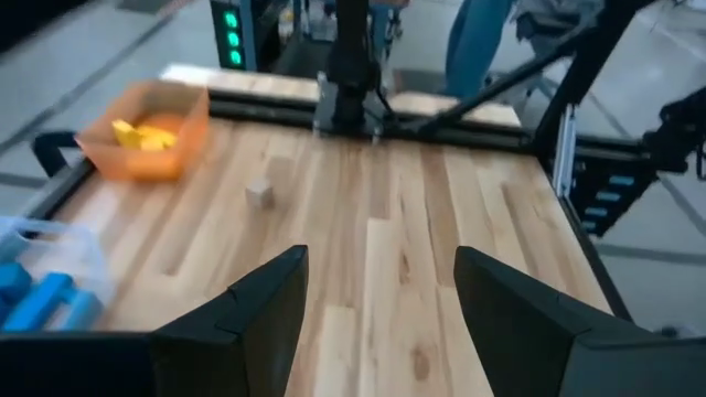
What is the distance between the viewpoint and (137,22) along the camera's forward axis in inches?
128.44

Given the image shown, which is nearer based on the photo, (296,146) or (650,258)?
(296,146)

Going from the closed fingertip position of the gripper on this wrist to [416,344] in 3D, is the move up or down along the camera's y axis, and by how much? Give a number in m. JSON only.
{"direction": "down", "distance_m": 0.139}

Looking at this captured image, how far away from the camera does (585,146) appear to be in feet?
2.252

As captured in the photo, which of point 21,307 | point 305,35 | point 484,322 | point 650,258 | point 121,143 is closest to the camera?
point 484,322

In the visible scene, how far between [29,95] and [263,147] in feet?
8.578

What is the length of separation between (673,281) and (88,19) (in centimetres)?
462.0

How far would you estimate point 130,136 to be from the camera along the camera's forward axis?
520 mm

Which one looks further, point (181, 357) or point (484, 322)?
point (484, 322)

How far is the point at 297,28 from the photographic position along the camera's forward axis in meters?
2.663

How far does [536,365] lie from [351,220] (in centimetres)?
44.7

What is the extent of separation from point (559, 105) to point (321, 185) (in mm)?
425

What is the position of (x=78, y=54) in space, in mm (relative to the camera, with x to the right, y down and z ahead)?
(-2132, -1136, 2726)

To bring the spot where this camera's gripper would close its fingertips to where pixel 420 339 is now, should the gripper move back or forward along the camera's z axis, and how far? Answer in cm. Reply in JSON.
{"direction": "forward", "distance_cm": 28.8}

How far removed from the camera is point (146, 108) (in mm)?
623

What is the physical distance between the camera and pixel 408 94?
2.615 feet

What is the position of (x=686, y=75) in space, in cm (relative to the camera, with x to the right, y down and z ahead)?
(283.8, -108.1, 303.1)

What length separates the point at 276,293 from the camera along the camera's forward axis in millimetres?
74

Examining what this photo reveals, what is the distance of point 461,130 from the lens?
26.89 inches

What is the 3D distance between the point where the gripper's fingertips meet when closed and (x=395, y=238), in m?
0.393

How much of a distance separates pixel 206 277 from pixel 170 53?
309.0 centimetres

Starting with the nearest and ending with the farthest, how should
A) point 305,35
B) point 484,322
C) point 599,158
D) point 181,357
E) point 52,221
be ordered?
point 181,357
point 484,322
point 52,221
point 599,158
point 305,35

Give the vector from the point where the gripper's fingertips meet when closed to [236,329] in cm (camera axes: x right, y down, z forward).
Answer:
(-3.0, 0.2, -5.0)

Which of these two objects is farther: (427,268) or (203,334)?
(427,268)

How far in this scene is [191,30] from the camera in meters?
3.263

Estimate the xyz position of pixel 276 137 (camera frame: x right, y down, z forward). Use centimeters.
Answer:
(-14.1, -11.5, 63.8)

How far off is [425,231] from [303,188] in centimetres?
19.4
